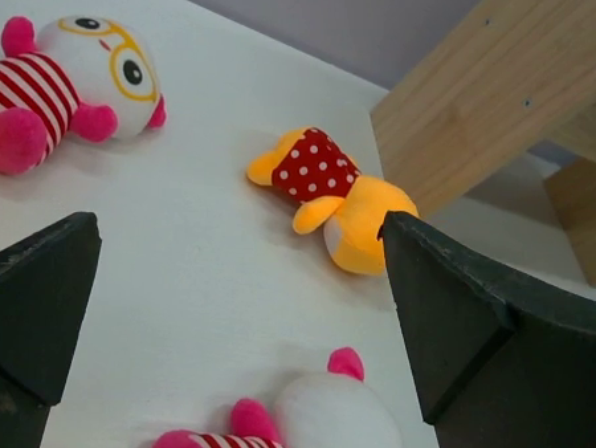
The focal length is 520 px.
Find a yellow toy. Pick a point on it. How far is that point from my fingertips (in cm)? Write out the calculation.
Where the fingertips would meet: at (240, 220), depth ≈ 14.9 cm
Yellow toy: at (341, 199), depth ≈ 51.5 cm
Ahead = object depth - fingertip depth = 51.5 - 14.9 = 36.6 cm
Right of the fingertips ≈ 8.6 cm
Down from the fingertips ≈ 1.9 cm
Distance = √(ahead² + right² + down²) = √(36.6² + 8.6² + 1.9²) = 37.6 cm
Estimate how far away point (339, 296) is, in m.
0.523
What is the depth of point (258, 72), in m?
0.662
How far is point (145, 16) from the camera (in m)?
0.611
